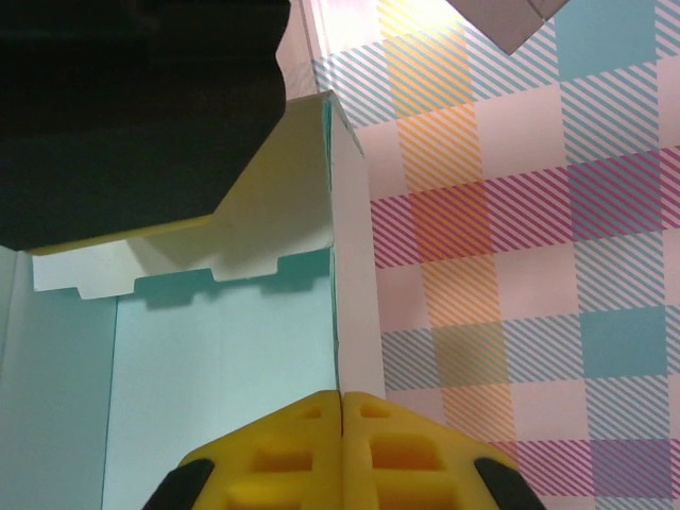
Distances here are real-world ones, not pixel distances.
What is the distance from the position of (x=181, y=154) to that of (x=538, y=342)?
53.9 centimetres

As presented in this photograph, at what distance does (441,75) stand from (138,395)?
44.2cm

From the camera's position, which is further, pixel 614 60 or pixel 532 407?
pixel 532 407

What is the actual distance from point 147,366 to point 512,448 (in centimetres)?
55.6

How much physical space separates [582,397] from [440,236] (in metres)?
0.272

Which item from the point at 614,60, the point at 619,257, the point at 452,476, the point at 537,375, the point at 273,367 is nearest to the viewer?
the point at 452,476

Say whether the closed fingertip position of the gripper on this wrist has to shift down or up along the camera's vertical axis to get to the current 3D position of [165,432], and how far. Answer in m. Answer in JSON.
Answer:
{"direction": "down", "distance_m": 0.027}

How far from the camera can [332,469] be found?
61 millimetres

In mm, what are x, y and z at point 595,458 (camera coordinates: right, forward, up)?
(338, 536, -262)

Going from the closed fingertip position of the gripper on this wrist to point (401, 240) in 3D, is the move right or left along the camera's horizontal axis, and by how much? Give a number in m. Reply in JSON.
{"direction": "right", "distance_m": 0.080}

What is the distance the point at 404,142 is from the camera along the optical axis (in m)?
0.487

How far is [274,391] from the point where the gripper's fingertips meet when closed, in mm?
54

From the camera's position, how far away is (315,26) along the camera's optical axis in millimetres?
474

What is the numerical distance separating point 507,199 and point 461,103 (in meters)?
0.120

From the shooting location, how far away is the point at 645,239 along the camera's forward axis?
457mm

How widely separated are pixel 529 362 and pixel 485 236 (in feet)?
0.569

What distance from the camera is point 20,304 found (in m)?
0.128

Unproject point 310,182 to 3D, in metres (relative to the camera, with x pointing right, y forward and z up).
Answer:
(-0.007, 0.115, 0.021)

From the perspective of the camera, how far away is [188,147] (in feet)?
0.215

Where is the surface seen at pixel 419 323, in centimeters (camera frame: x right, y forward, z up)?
(10.9, 54.0, -8.7)

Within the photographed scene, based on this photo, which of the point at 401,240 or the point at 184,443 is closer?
the point at 184,443

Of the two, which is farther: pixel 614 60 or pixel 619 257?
pixel 619 257

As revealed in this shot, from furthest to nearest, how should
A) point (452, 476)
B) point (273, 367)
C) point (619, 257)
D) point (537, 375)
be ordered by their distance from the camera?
point (537, 375)
point (619, 257)
point (273, 367)
point (452, 476)

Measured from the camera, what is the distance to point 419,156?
48.8 cm

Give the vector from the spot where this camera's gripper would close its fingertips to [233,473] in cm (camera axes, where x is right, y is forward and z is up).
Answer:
(-1.6, -3.2, 0.3)

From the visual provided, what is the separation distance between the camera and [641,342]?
0.486 meters

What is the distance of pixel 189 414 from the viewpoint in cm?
14.5
